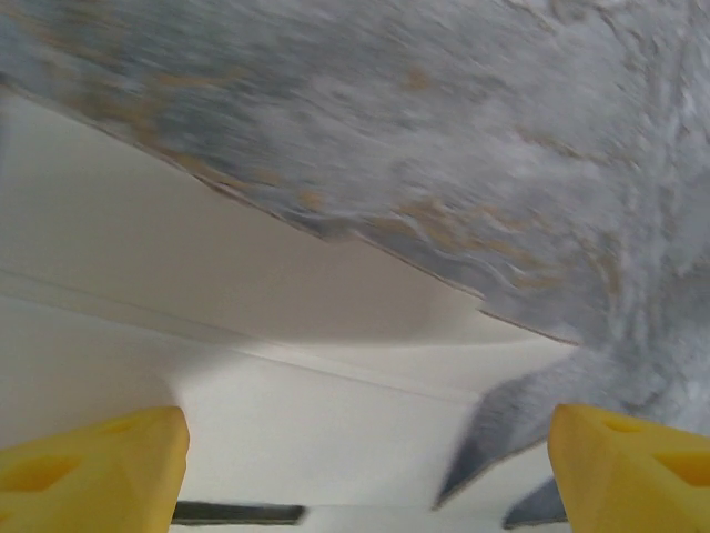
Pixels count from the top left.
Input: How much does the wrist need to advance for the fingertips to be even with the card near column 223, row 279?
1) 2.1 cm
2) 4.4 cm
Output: 1
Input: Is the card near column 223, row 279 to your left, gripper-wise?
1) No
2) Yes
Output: 2
